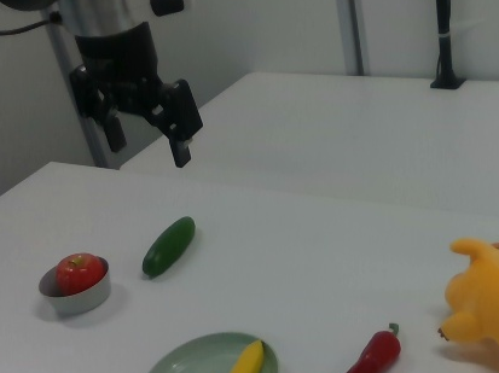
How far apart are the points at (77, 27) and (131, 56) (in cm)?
5.7
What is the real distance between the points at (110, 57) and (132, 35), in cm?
3.1
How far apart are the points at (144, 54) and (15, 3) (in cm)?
16.0
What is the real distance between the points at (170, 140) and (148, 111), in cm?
4.2
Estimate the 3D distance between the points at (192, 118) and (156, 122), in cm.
3.9
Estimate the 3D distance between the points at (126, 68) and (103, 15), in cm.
6.2
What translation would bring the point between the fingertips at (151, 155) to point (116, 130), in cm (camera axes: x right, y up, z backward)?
-4.1, 2.8, -0.1
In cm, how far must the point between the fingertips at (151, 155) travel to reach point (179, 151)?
5.5
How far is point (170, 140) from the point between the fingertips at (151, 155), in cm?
5.8
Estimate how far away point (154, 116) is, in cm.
79.0
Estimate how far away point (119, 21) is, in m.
0.71
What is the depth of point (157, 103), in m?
0.80
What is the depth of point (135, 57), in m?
0.75
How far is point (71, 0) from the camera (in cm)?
69.1
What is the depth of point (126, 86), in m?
0.78
